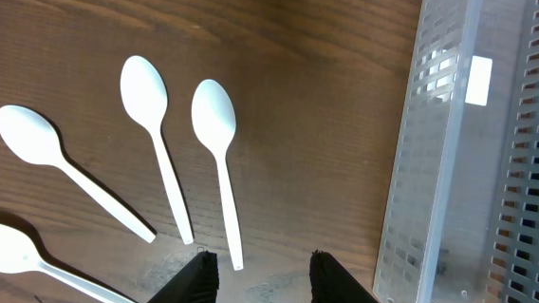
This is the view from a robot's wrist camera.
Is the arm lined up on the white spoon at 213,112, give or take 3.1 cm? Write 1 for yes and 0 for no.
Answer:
0
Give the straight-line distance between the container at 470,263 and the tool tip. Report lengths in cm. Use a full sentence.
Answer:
The distance separating the container at 470,263 from the fingertips is 29.1 cm.
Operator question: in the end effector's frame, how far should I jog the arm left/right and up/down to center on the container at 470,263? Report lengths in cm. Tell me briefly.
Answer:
You'd move 20.2 cm right and 14.7 cm down.
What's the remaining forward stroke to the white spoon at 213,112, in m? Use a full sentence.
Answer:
The axial distance from the jaws to the white spoon at 213,112 is 0.192 m.
